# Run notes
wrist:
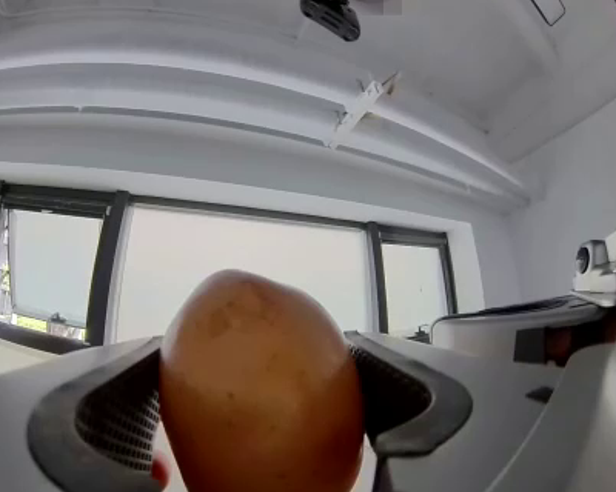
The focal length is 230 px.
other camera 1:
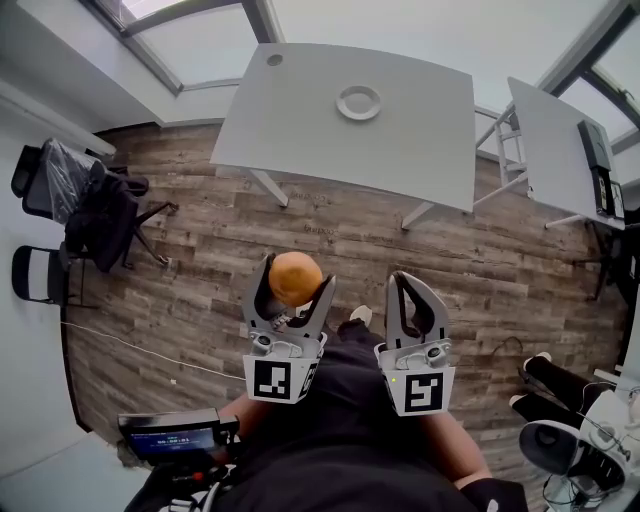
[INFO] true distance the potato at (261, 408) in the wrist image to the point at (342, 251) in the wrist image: 1.61 m
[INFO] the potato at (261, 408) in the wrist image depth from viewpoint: 0.06 m
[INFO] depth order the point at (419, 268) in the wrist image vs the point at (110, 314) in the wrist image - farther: the point at (419, 268) in the wrist image
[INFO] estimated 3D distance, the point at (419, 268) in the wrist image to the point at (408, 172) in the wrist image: 0.79 m
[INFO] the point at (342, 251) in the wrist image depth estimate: 1.65 m
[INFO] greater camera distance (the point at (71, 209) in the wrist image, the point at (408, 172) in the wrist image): the point at (408, 172) in the wrist image
